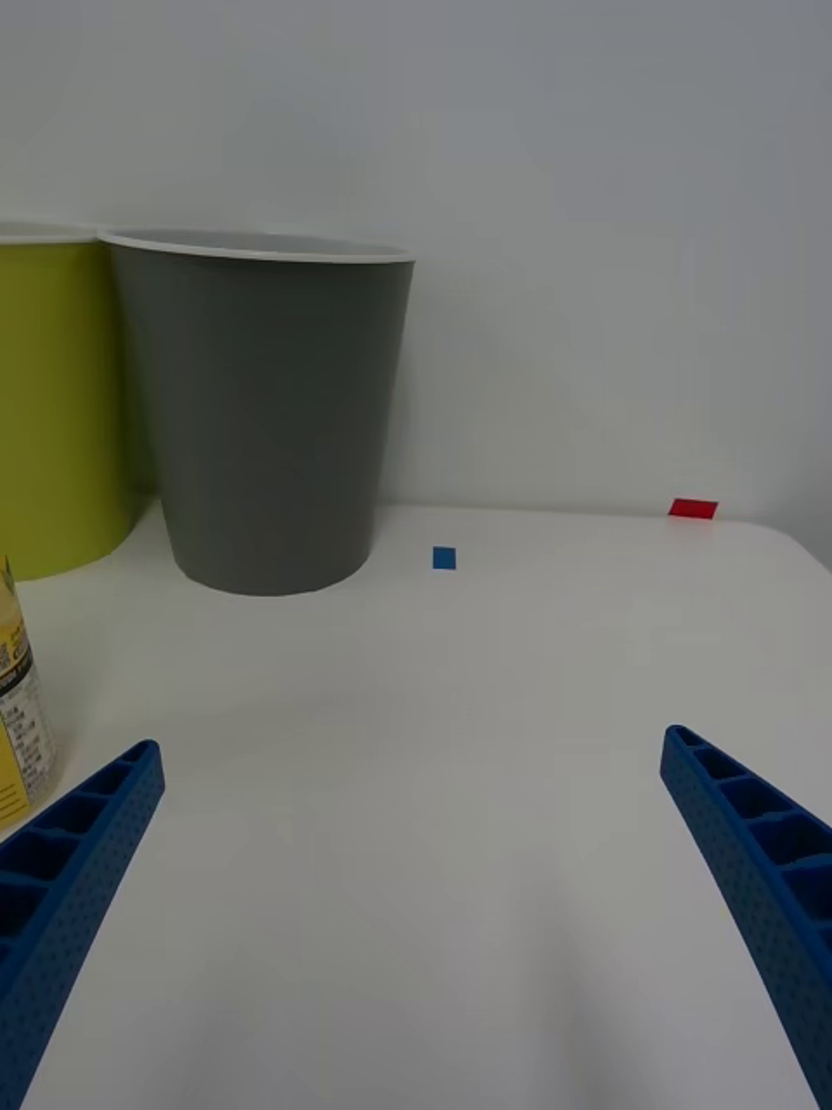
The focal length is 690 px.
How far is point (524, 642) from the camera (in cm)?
46.0
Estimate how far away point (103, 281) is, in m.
0.445
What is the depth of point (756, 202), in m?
0.522
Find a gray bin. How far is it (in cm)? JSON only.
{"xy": [267, 399], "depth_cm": 41.1}
